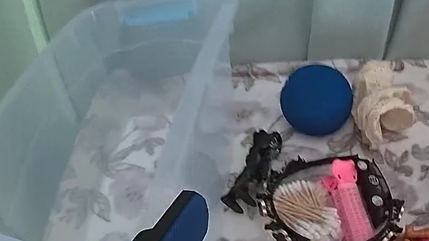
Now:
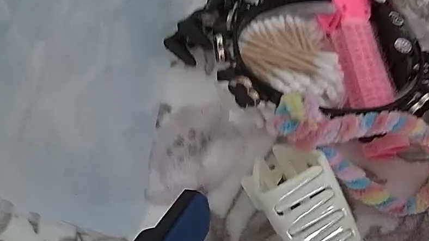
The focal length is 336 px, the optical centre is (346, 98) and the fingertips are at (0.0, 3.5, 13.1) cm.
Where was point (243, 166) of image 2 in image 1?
out of view
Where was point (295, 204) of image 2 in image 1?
out of view
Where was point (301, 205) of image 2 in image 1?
out of view
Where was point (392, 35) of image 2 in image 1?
[371, 192]
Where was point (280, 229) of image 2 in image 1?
out of view
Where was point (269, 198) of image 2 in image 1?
out of view
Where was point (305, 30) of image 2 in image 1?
[314, 190]
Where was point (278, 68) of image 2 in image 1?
[300, 219]
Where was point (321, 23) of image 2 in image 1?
[324, 184]
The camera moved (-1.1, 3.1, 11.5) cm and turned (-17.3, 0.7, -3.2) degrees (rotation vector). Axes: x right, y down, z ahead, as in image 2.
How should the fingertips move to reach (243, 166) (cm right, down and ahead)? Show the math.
Match in image 1: out of view, so can't triangulate
Estimated depth ≈ 17.1 cm
Right of the camera ≈ -5.5 cm
Down from the camera ≈ 3.6 cm
From the fingertips = (right, down, depth) - fingertips = (-5.5, 3.6, 17.1) - (0.0, 3.5, 13.1) = (-5.5, 0.1, 4.0) cm
Between the fingers? no
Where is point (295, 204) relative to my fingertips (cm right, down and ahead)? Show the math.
Match in image 1: out of view, so can't triangulate
Estimated depth ≈ 12.1 cm
Right of the camera ≈ -1.9 cm
Down from the camera ≈ 4.0 cm
From the fingertips = (right, down, depth) - fingertips = (-1.9, 4.0, 12.1) - (0.0, 3.5, 13.1) = (-1.9, 0.5, -1.0) cm
Between the fingers? yes
